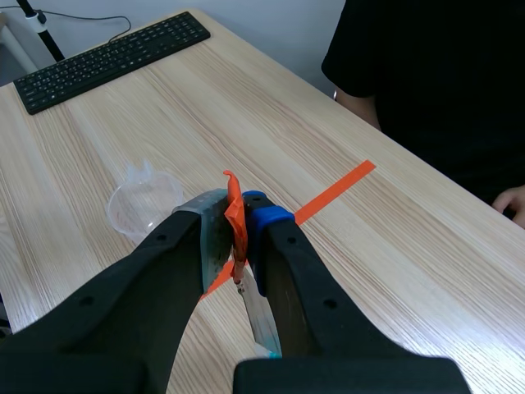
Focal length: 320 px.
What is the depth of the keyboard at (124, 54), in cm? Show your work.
True span ~ 42.1 cm
Opposite edges: (21, 98), (200, 22)
Apparent span = sqrt((200 - 21)**2 + (98 - 22)**2) = 194 px
Depth = focal length * true span / apparent span = 320 * 42.1 / 194 = 69.4 cm
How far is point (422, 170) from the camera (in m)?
0.500
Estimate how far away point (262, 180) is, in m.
0.510
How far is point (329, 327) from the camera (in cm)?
6.0
